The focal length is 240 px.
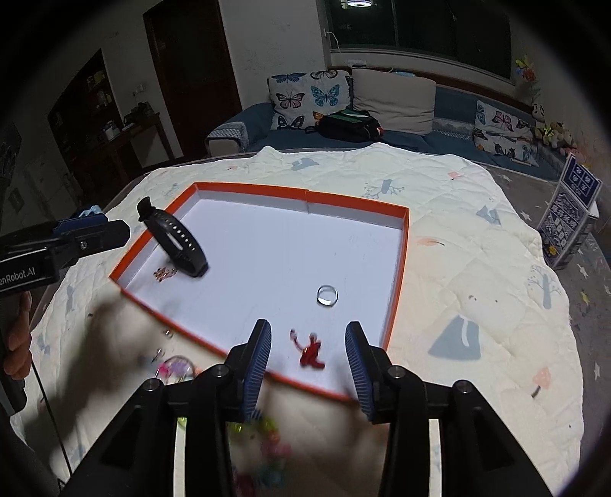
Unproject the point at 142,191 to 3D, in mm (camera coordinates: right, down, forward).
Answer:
(-384, -171, 429)

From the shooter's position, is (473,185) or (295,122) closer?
(473,185)

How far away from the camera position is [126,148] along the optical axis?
202.5 centimetres

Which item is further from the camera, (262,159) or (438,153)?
(438,153)

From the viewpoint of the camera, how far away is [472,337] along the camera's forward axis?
0.485ft

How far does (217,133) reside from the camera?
1172 mm

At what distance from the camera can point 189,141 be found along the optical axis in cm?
207.8

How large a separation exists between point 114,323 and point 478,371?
0.365m

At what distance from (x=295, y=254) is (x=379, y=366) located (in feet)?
0.542

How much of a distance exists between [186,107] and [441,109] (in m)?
2.342

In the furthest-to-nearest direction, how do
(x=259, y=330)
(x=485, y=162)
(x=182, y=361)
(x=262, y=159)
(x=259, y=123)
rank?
(x=259, y=123) → (x=485, y=162) → (x=262, y=159) → (x=182, y=361) → (x=259, y=330)

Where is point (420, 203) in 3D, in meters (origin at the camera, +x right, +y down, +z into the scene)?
(0.143, -0.077, 0.265)

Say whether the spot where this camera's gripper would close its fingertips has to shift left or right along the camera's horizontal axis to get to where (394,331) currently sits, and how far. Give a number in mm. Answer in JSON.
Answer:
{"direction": "right", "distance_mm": 68}

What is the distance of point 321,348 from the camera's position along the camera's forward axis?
0.171 metres

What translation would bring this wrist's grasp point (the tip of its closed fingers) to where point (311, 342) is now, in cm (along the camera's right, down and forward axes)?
(0.2, 2.3, 4.4)

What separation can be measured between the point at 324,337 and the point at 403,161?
314 millimetres

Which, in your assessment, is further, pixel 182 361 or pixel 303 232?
pixel 303 232

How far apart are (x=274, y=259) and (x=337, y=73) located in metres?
1.720

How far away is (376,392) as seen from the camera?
0.070 metres

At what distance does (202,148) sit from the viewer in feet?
7.015

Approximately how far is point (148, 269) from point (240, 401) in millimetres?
260

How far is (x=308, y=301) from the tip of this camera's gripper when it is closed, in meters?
0.070

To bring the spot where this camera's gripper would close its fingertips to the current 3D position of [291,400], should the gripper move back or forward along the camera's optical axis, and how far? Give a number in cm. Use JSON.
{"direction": "forward", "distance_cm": 1.9}

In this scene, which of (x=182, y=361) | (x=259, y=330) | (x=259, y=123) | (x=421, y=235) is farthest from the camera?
(x=259, y=123)

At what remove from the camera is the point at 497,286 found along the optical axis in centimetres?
17.1

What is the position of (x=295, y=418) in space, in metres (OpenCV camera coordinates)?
(-0.008, 0.107, 0.139)

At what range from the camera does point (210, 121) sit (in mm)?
1889
